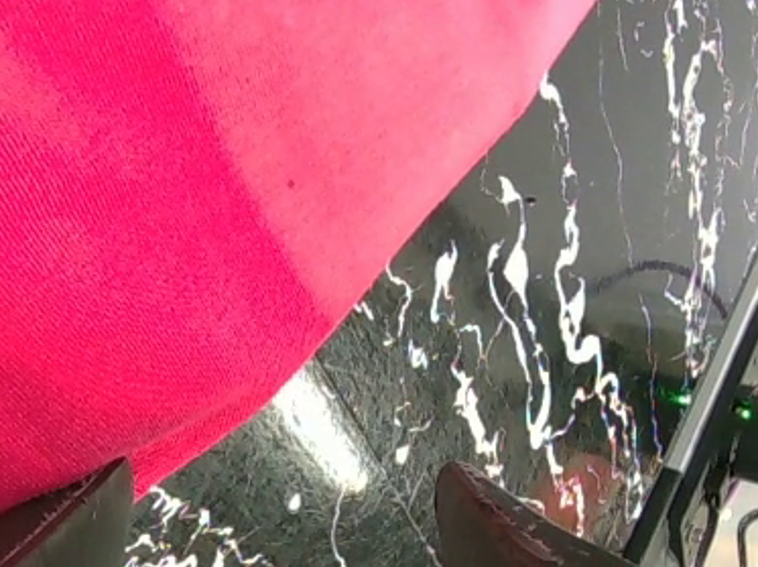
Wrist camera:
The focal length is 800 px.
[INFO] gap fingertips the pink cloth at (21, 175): 7 centimetres.
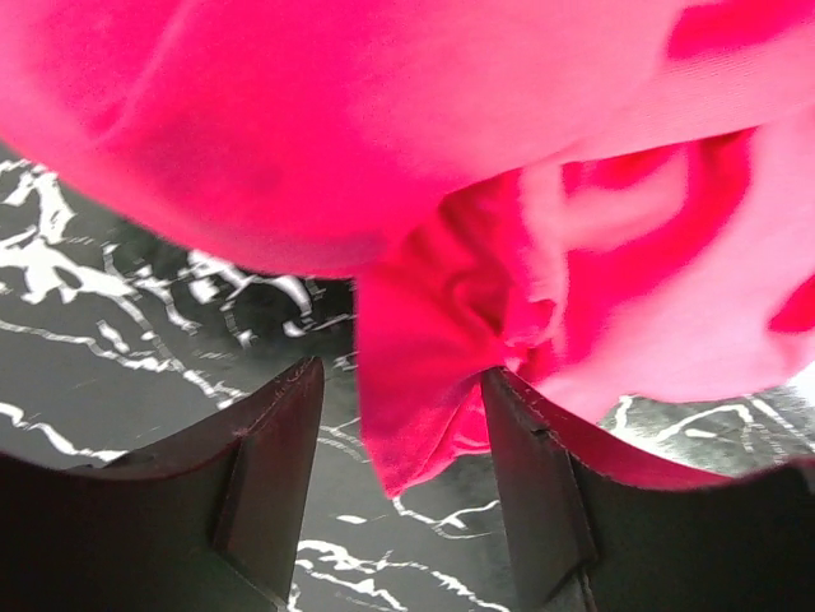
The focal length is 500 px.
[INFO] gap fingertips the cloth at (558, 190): 7 centimetres.
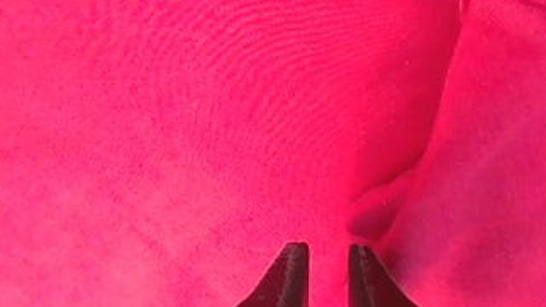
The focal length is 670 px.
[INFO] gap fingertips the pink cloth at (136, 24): 7 centimetres.
